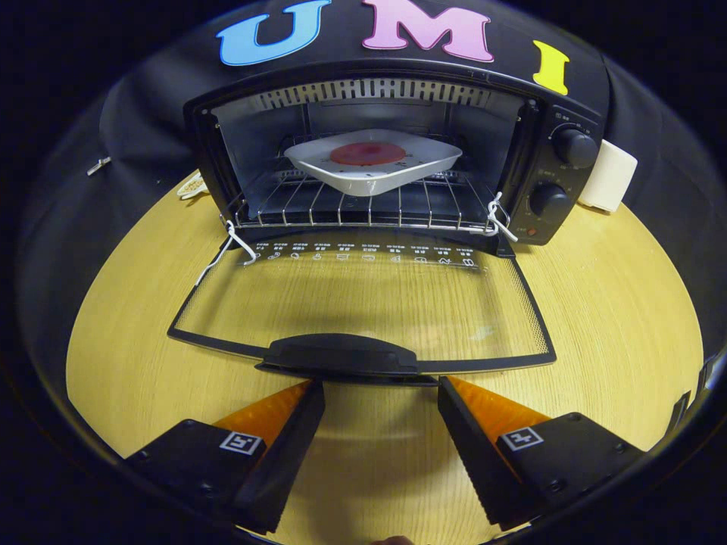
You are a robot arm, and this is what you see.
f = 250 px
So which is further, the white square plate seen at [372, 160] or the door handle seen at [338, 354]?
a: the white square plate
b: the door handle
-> a
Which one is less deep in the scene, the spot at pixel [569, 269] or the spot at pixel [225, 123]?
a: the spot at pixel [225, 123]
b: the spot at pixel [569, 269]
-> a
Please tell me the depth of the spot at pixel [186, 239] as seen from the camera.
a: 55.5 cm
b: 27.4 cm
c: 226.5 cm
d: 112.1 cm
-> b
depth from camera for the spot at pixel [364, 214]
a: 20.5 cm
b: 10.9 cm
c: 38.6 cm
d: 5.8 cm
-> a
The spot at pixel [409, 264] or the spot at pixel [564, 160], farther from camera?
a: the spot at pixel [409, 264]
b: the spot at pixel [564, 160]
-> a
